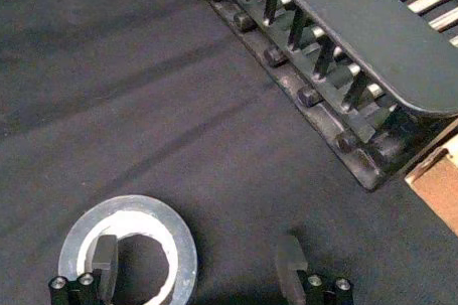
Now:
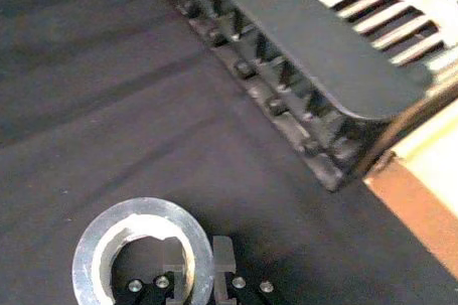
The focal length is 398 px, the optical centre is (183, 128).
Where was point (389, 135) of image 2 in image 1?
[448, 130]
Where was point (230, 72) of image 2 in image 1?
[258, 60]
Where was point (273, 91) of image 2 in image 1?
[307, 80]
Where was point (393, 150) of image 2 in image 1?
[444, 146]
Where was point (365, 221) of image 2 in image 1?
[406, 224]
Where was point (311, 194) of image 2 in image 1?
[347, 193]
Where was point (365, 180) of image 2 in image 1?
[407, 179]
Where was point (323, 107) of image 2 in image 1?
[362, 98]
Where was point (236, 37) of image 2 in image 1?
[266, 22]
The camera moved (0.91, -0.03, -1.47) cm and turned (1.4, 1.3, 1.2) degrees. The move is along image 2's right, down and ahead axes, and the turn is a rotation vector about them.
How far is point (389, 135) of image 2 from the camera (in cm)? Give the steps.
Same point in image 1: (448, 130)
Lens distortion: small
With the camera's turn undone = (448, 130) rotated by (-1.4, -1.3, -1.2) degrees = (435, 134)
Shift in x = 435 - 389 = 46 px
Pixels from centre = 435 - 183 = 252 px
Depth = (focal length × move right - pixels from centre × move ahead) / shift = (398 × 0.91 - 252 × (-1.47)) / 46 = (362.18 - (-370.44)) / 46 = 732.62 / 46 = 15.9 cm
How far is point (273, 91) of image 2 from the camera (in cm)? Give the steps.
Same point in image 1: (307, 80)
Lens distortion: small
With the camera's turn undone = (307, 80) rotated by (-1.4, -1.3, -1.2) degrees = (296, 88)
Shift in x = 296 - 273 = 23 px
Pixels from centre = 296 - 183 = 113 px
Depth = (focal length × move right - pixels from centre × move ahead) / shift = (398 × 0.91 - 113 × (-1.47)) / 23 = (362.18 - (-166.11)) / 23 = 528.29 / 23 = 23.0 cm
